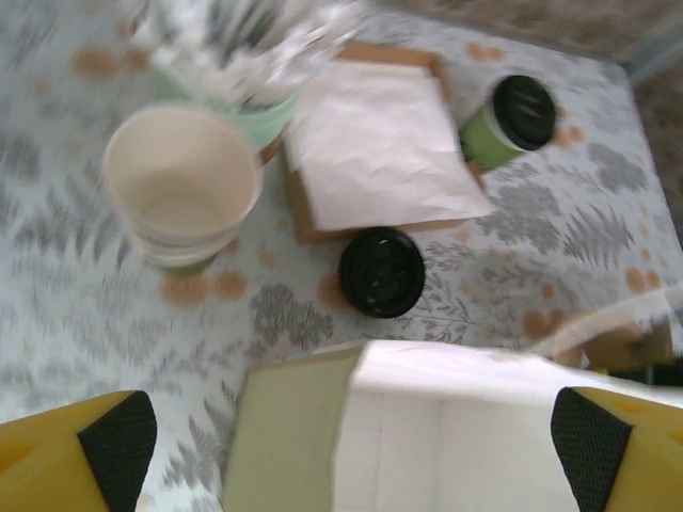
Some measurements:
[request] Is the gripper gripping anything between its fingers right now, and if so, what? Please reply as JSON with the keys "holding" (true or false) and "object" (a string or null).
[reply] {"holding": false, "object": null}
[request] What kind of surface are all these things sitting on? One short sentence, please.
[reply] They are on a table covered with a pale cloth patterned with grey leaves and orange spots.
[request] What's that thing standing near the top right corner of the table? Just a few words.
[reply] A green cup with a black lid
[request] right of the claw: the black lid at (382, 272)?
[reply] yep
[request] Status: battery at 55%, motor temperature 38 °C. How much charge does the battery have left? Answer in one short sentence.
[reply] The battery is at 55%.
